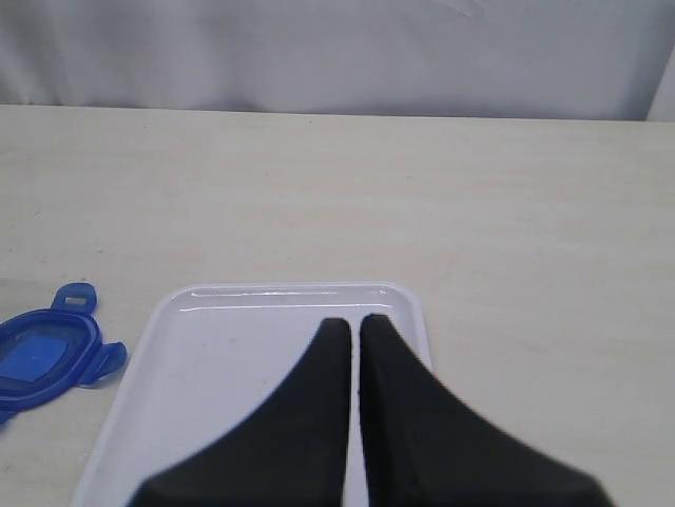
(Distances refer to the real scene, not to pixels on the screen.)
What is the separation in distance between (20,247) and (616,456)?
1.599 feet

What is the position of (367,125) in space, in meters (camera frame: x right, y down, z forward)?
(0.041, -0.139, 0.672)

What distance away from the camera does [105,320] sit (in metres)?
0.394

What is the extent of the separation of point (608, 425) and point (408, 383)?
11.39 inches

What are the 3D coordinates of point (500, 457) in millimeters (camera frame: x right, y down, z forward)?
(19, 26, 61)

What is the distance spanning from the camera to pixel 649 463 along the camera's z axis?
0.294m

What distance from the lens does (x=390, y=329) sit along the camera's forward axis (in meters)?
0.108

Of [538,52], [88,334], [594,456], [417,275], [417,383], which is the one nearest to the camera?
[417,383]

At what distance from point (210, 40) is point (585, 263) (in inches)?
20.46

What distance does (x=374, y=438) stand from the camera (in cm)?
8.9

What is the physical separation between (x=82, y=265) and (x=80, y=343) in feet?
0.339

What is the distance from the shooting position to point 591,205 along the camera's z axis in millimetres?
508

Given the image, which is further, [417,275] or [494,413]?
[417,275]

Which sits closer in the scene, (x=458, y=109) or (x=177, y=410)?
(x=177, y=410)

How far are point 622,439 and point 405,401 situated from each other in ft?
0.958

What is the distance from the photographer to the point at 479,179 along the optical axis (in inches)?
21.77

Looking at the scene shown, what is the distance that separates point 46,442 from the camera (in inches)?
12.36

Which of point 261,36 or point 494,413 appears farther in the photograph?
point 261,36

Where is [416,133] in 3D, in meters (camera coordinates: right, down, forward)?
(0.100, -0.123, 0.649)

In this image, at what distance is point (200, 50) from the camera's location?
2.248ft

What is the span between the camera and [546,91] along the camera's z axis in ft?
2.202

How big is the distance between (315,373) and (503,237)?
0.411 metres

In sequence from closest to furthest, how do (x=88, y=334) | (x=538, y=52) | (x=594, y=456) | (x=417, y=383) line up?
(x=417, y=383) → (x=594, y=456) → (x=88, y=334) → (x=538, y=52)
